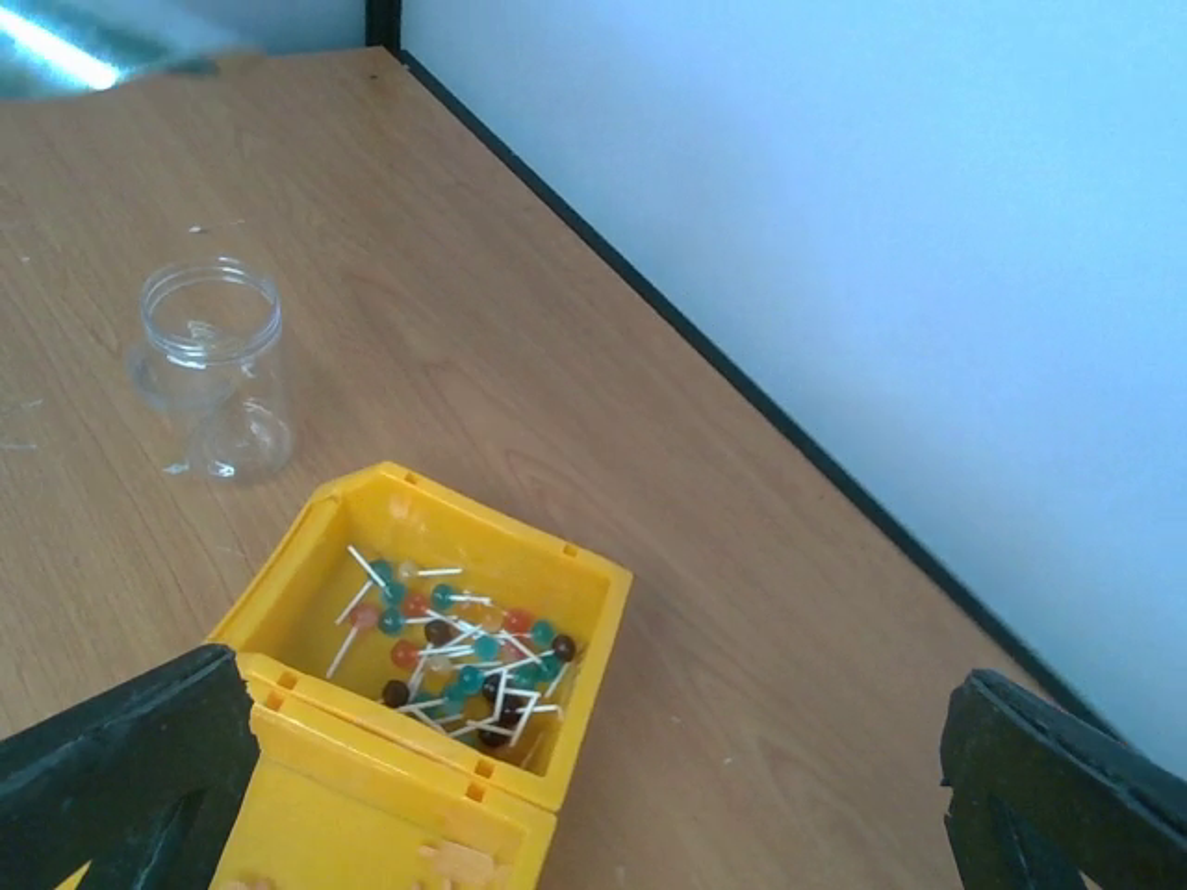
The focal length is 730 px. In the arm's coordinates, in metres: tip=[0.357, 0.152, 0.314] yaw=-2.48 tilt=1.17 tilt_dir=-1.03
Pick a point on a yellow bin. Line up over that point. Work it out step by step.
Yellow bin: at (360, 788)
Spot straight below the gripper: below the image
Gap right in the image ≈ -0.036 m
Gap up in the image ≈ 0.053 m
Image right, in the arm's axes = (cos(yaw), sin(yaw)) = (cos(-2.48), sin(-2.48)) = (-0.789, -0.614)
Image up, in the arm's axes = (-sin(yaw), cos(yaw)) = (0.614, -0.789)
Move = gap right × image right + gap up × image up = -0.036 × (-0.789, -0.614) + 0.053 × (0.614, -0.789) = (0.061, -0.020) m
Goal = tip + move = (0.357, 0.152) + (0.061, -0.020) = (0.418, 0.132) m
Length of the move = √(0.061² + (-0.020)²) = 0.064 m
Already lined up (within 0.02 m)? 0.064 ≥ 0.02, so no
